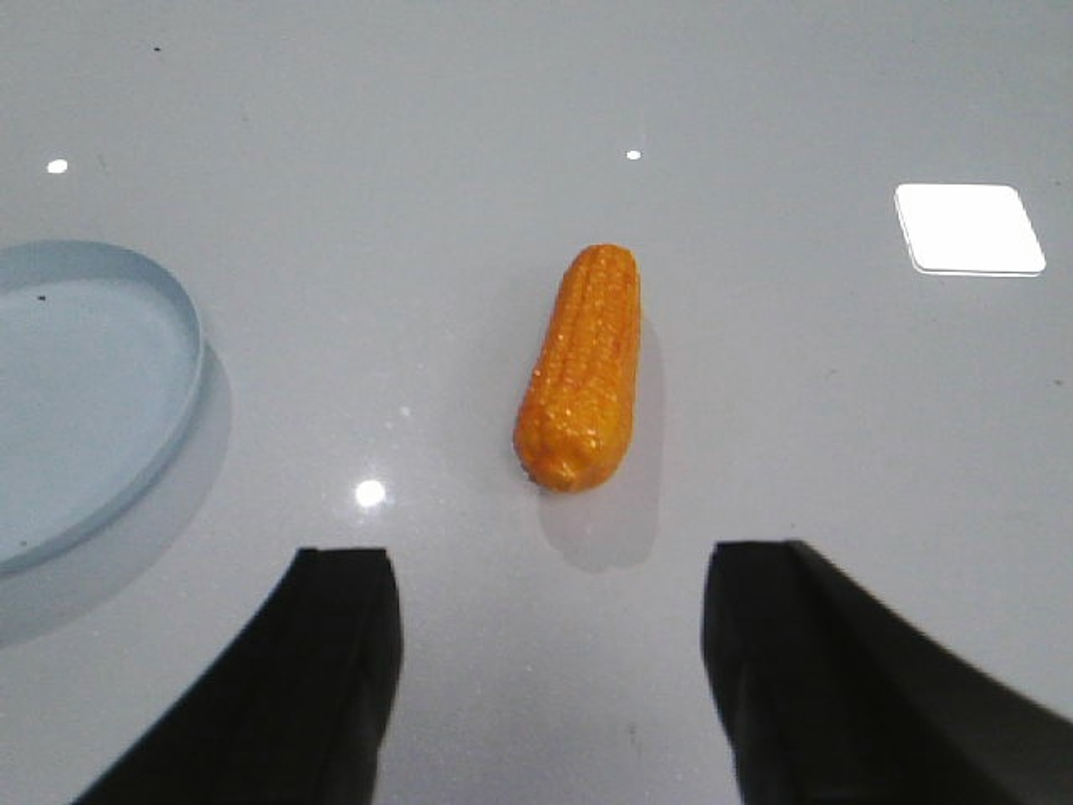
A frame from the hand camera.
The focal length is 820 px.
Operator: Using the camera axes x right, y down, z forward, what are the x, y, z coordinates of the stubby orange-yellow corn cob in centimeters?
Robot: [1.7, 1.4, 31.9]
